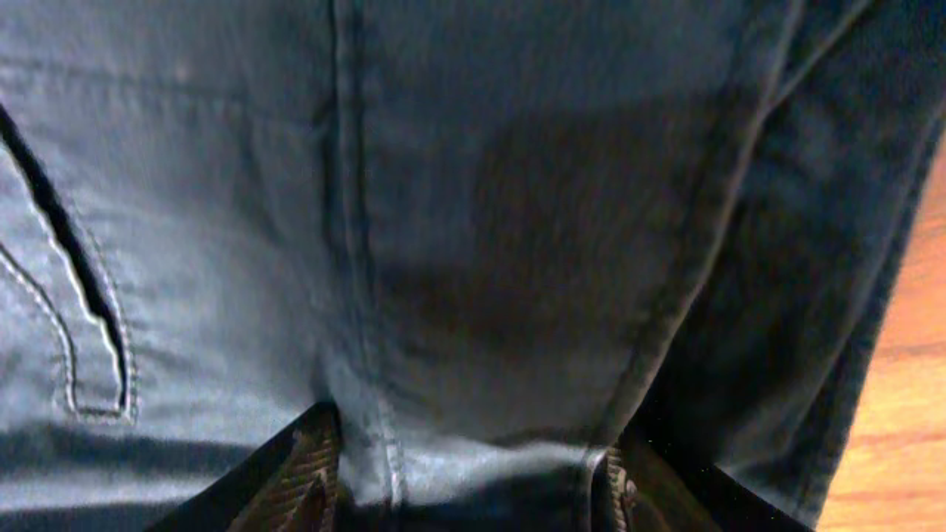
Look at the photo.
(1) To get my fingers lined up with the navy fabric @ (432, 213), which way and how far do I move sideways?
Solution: I'd say 6 mm left.
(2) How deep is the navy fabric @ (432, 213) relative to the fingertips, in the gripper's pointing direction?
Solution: That'd be 6 mm.
